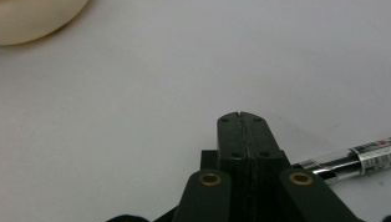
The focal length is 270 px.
Please tell me the depth of the black pen at <389, 151> as seen from the camera. (in centimetres) Tell me briefly. Answer: Close to 10.5 centimeters.
Camera-to-point <231, 134> range? (in centimetres) Tell me briefly. Answer: Looks like 8.7 centimeters.
What's the distance from my viewpoint to point <70, 142>? (in centimetres) Answer in a sentence. Answer: It's roughly 14.5 centimeters from the lens.
Point <177, 158> — depth? (in centimetres) Answer in a sentence. Answer: It's about 13.0 centimeters away.
Which of these two is further from the camera: point <74, 98>, point <29, 209>? Answer in a sentence. Answer: That's point <74, 98>.
Can you tell how far point <167, 147> is from the camera? (in centimetres) Answer in a sentence. Answer: I'd say 13.4 centimeters.
